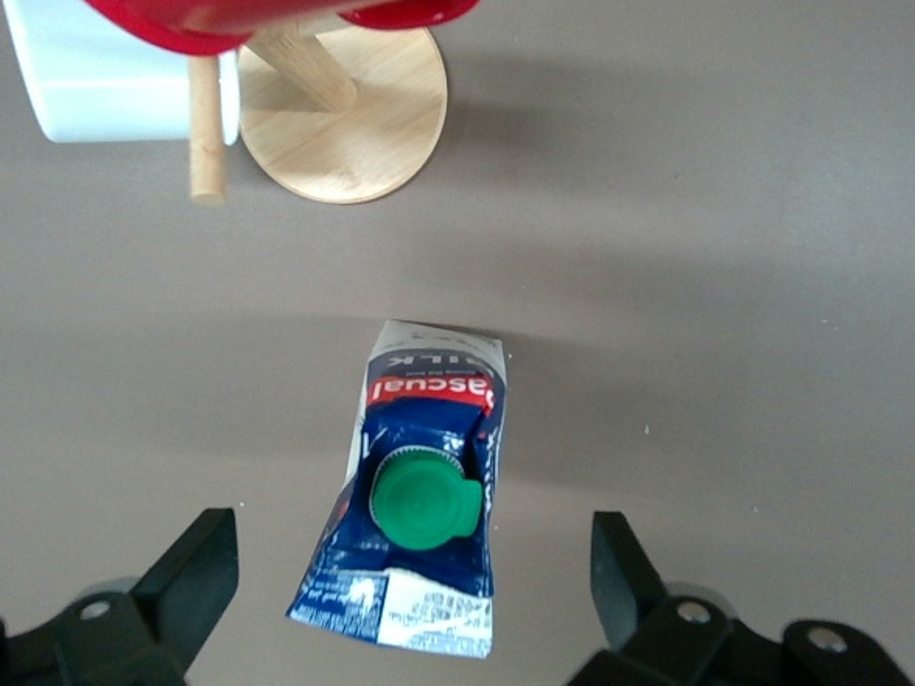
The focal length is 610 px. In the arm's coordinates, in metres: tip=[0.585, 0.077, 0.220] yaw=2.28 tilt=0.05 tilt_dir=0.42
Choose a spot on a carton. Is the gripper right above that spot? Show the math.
Carton: at (424, 391)
Going straight down, the gripper lands at: (420, 500)
Error right in the image ≈ 0.001 m
Error up in the image ≈ 0.028 m
Image right, in the arm's axes = (cos(yaw), sin(yaw)) = (cos(2.28), sin(2.28)) = (-0.651, 0.759)
Image up, in the arm's axes = (-sin(yaw), cos(yaw)) = (-0.759, -0.651)
Move = error right · image right + error up · image up = 0.001 · (-0.651, 0.759) + 0.028 · (-0.759, -0.651) = (-0.022, -0.017) m
Goal = tip + move = (0.585, 0.077) + (-0.022, -0.017) = (0.563, 0.060) m
Distance to move = √((-0.022)² + (-0.017)²) = 0.028 m
Lined up (within 0.02 m)? 0.028 ≥ 0.02, so no
